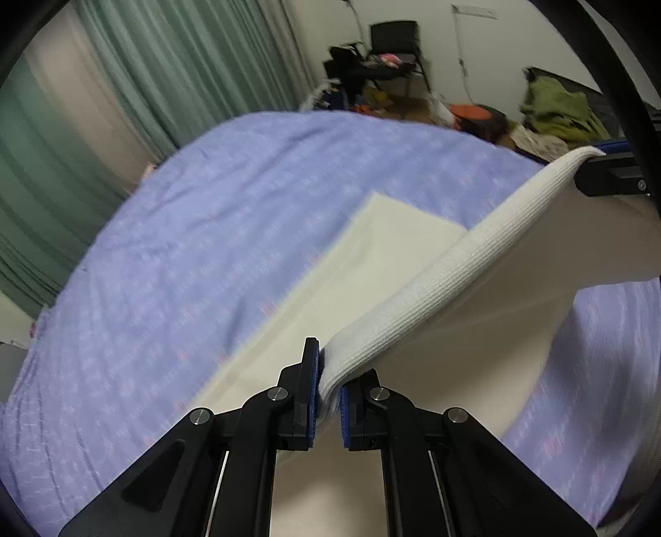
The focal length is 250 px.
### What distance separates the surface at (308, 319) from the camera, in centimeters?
27.8 centimeters

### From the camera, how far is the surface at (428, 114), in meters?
1.521 meters

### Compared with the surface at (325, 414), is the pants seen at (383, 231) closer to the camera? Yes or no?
no

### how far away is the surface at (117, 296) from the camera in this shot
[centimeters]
42.2 centimeters

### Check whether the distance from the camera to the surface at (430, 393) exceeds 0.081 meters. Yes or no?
yes

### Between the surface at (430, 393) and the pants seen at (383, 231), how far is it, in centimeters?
21.3 centimeters

